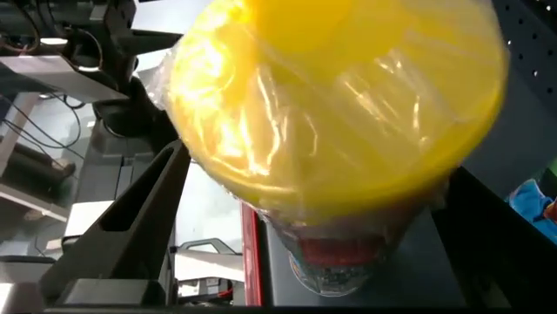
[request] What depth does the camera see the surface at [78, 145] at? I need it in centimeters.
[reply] about 155.8 centimeters
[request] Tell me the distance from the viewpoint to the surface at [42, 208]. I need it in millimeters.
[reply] about 1023 millimeters
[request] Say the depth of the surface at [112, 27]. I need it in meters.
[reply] about 0.319 meters
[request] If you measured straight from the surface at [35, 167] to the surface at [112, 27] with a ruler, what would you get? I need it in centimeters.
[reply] about 148.1 centimeters
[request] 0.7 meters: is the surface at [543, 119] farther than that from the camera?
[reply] no
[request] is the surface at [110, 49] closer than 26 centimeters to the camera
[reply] no
